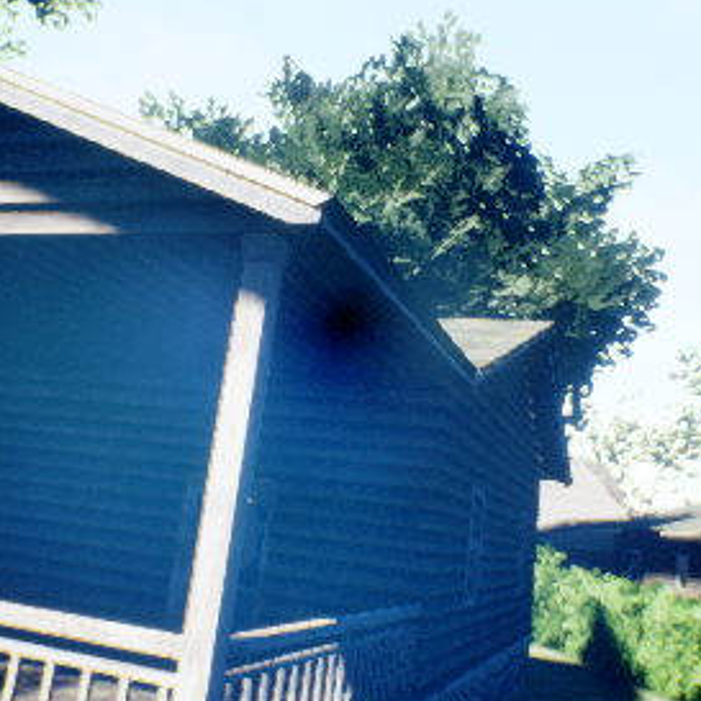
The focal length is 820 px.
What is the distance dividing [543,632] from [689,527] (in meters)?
14.7

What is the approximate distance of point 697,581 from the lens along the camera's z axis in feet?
122

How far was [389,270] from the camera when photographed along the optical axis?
5415 millimetres

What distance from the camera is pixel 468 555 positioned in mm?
12208

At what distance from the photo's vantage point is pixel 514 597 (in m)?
15.7

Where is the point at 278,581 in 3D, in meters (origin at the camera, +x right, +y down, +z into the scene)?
(-0.85, 2.71, 9.79)

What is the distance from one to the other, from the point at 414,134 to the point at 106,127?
39602 mm

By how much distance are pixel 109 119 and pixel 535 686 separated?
16.6 meters

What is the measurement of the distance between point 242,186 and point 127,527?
7.14 metres

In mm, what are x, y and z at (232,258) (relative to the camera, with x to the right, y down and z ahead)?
(-819, -649, 5663)

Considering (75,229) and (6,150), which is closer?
(75,229)

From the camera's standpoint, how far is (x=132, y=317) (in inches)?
310

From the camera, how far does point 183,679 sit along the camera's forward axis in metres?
4.61

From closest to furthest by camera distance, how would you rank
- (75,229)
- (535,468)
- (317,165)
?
(75,229)
(535,468)
(317,165)

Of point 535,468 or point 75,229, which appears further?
point 535,468

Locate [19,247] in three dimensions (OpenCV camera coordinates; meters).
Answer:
(-2.45, -0.77, 6.04)

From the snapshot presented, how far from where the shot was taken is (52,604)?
1069cm

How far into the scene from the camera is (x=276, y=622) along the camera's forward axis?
968cm

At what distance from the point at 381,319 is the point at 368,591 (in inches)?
156

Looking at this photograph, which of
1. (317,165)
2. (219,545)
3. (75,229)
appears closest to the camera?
(219,545)

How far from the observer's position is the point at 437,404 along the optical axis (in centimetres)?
968

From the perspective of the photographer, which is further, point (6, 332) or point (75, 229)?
point (6, 332)

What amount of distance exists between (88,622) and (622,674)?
1845 cm
